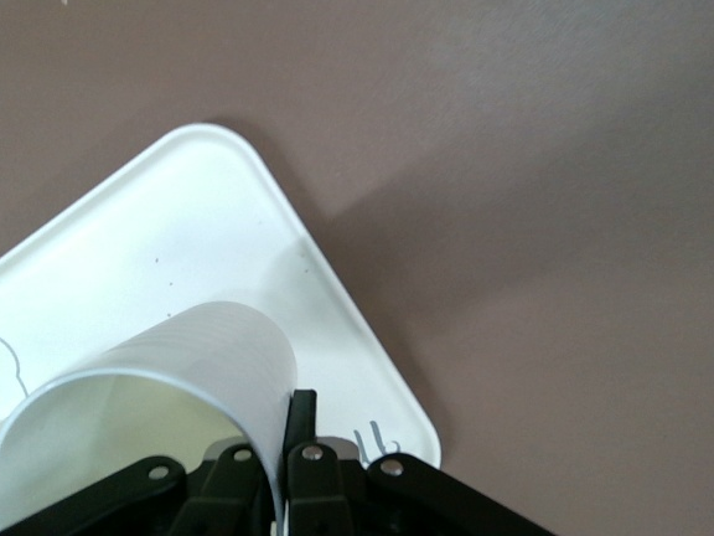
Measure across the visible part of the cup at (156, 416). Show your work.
Real size ≈ 7.2 cm
Opposite edges: (10, 416), (285, 416)
Apparent size = 285 - 10 = 275 px
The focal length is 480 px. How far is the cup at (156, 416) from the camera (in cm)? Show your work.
Depth = focal length × real size / apparent size = 480 × 7.2 / 275 = 12.6 cm
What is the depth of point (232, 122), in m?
0.238
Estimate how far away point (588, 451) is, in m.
0.239
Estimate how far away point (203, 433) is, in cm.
18.5
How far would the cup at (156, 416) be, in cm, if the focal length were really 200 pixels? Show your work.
Depth = focal length × real size / apparent size = 200 × 7.2 / 275 = 5.2 cm
